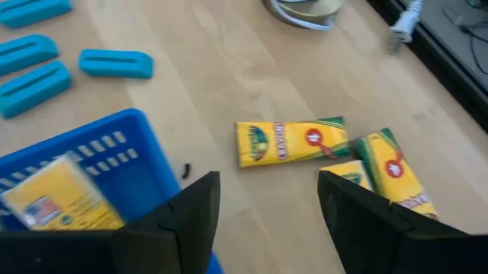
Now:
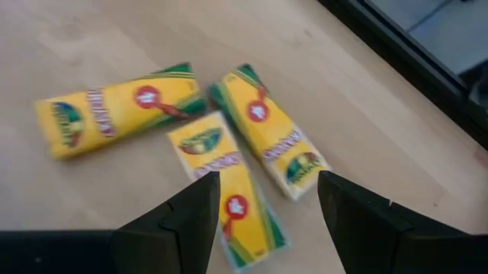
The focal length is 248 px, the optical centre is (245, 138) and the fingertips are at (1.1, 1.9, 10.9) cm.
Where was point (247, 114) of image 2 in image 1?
[385, 169]
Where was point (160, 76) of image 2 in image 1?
[324, 123]
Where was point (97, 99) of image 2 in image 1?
[280, 130]
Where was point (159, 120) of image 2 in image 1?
[316, 156]
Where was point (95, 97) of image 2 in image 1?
[278, 128]
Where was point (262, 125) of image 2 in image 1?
[396, 181]
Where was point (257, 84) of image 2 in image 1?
[396, 147]
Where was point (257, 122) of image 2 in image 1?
[392, 177]
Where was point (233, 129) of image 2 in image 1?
[370, 177]
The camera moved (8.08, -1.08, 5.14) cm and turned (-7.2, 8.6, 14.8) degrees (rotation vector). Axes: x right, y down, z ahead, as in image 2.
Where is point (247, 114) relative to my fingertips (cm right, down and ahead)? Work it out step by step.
Match in image 1: (385, 169)
Lens distortion: small
With the camera's turn undone = (385, 169) rotated by (7.2, -8.6, -14.8) degrees = (339, 107)
Parallax in x = 339 − 247 = 92 px
Pixels from centre = 339 − 245 = 94 px
Depth = (focal length × move right − pixels from centre × move ahead) ÷ parallax = (248 × 8.08 − 94 × 5.14) ÷ 92 = (2003.84 − 483.16) ÷ 92 = 1520.68 ÷ 92 = 16.5 cm
Right of the camera = (x − centre x) × depth ÷ focal length = (247 − 245) × 16.5 ÷ 248 = 0.1 cm
Down from the camera = (y − centre y) × depth ÷ focal length = (114 − 138) × 16.5 ÷ 248 = -1.6 cm
From the fingertips = (right, down, depth) − fingertips = (0.1, -1.6, 16.5) − (1.1, 1.9, 10.9) = (-1.0, -3.5, 5.6) cm
Would the fingertips close on that exact spot? no
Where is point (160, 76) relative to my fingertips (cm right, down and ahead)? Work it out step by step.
Match in image 1: (324, 123)
Lens distortion: small
With the camera's turn undone = (324, 123) rotated by (7.2, -8.6, -14.8) degrees = (276, 78)
Parallax in x = 276 − 160 = 116 px
Pixels from centre = 276 − 245 = 31 px
Depth = (focal length × move right − pixels from centre × move ahead) ÷ parallax = (248 × 8.08 − 31 × 5.14) ÷ 116 = (2003.84 − 159.34) ÷ 116 = 1844.5 ÷ 116 = 15.9 cm
Right of the camera = (x − centre x) × depth ÷ focal length = (160 − 245) × 15.9 ÷ 248 = -5.4 cm
Down from the camera = (y − centre y) × depth ÷ focal length = (76 − 138) × 15.9 ÷ 248 = -4.0 cm
From the fingertips = (right, down, depth) − fingertips = (-5.4, -4.0, 15.9) − (1.1, 1.9, 10.9) = (-6.5, -5.9, 5.0) cm
Would the fingertips close on that exact spot? no
